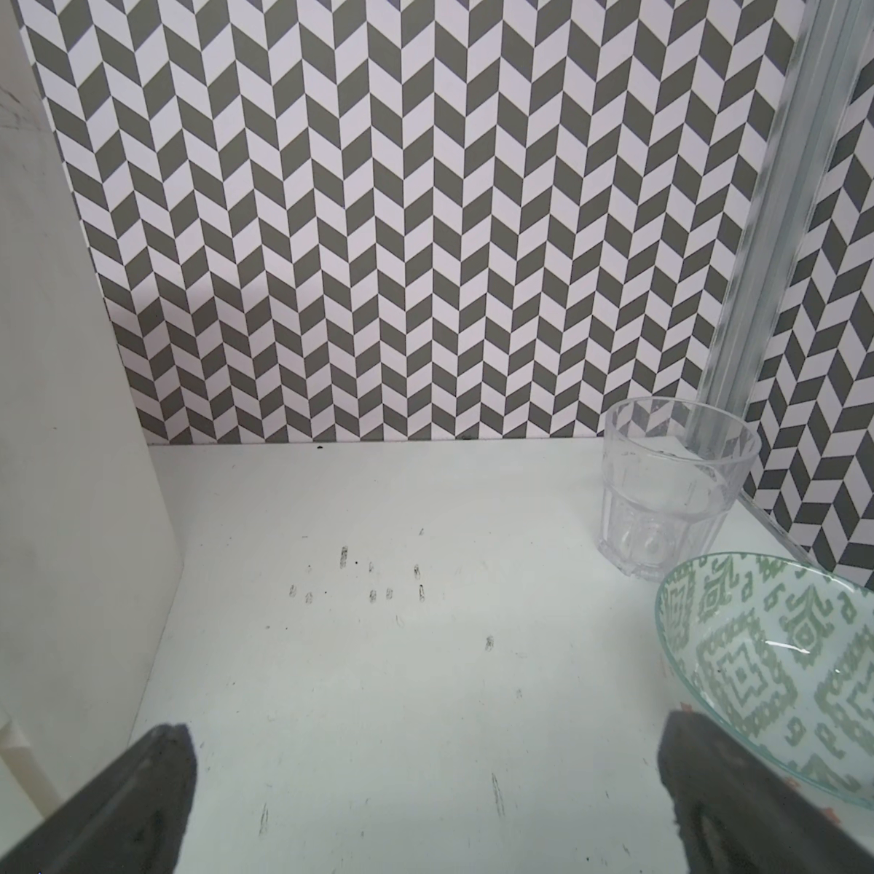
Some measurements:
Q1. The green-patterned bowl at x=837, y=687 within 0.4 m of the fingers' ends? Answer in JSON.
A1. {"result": true}

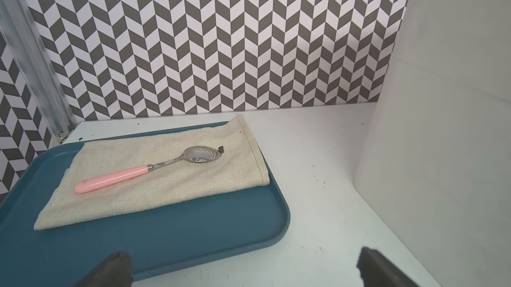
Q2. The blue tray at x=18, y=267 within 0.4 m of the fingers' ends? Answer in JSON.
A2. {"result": true}

